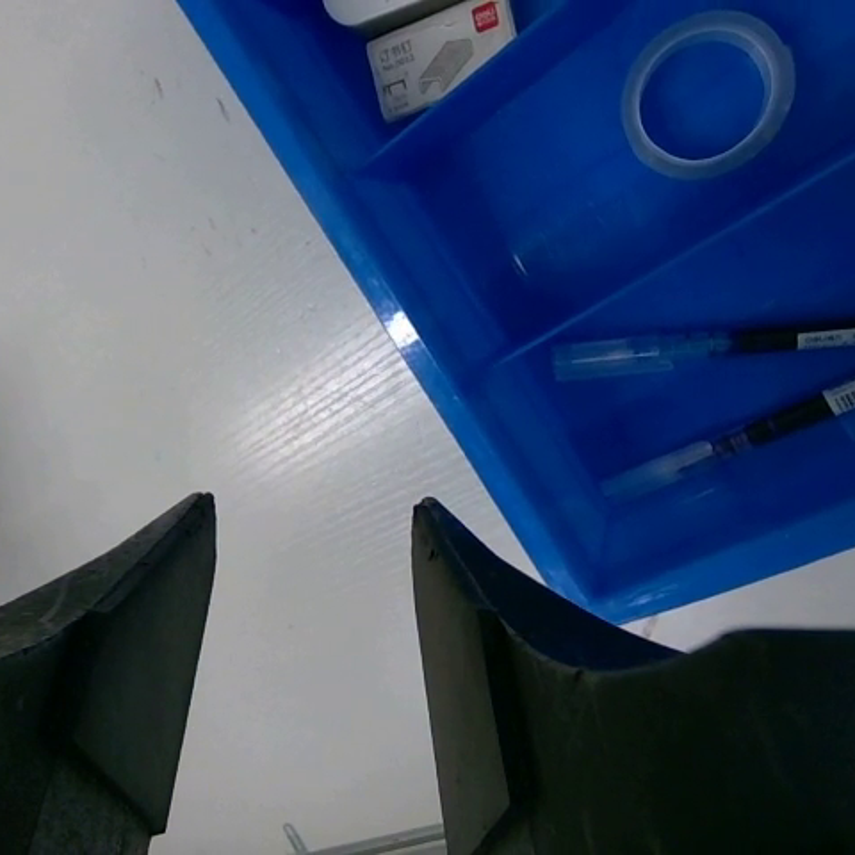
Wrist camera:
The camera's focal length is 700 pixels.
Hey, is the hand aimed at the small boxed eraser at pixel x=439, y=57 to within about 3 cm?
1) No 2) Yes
1)
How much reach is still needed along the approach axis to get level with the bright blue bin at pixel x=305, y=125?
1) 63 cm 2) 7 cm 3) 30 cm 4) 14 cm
4)
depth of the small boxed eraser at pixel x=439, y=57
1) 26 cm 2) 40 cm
1)
